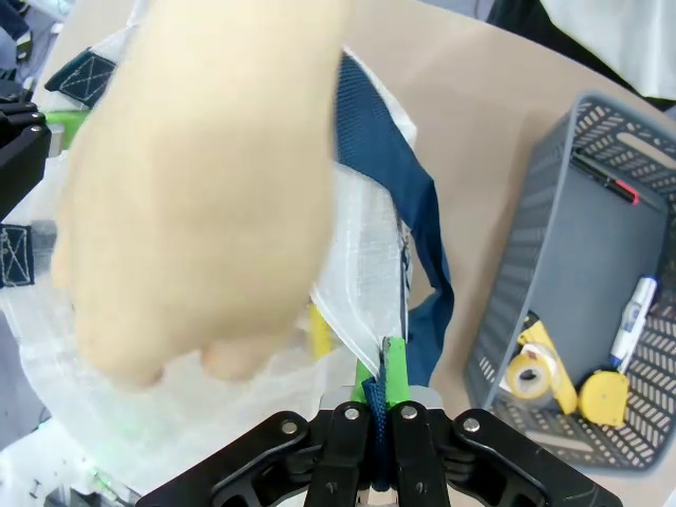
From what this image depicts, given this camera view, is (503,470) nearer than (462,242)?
Yes

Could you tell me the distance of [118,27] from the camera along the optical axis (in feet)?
1.383

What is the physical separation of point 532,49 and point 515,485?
0.459 meters

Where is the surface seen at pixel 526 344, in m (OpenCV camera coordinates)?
(0.193, 0.086, 0.352)

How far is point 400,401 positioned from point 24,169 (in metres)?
0.171

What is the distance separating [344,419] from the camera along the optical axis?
92 mm

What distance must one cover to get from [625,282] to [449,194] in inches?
9.72

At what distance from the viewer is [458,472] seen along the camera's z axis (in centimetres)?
8.6

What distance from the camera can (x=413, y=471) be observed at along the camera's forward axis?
71mm

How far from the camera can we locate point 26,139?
11.5cm

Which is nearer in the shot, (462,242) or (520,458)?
(520,458)

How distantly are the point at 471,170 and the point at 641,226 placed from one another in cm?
23.2

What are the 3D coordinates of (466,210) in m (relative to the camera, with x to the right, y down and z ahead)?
(0.134, -0.053, 0.382)

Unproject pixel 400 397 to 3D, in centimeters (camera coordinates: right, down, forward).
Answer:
(1.8, 4.0, 10.6)

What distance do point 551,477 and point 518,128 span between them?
1.299 ft

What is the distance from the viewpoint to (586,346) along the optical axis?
36.8cm

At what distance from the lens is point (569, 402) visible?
359 mm

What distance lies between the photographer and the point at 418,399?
0.356 feet

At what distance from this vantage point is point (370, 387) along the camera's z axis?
111 mm

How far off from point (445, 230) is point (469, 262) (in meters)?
0.043
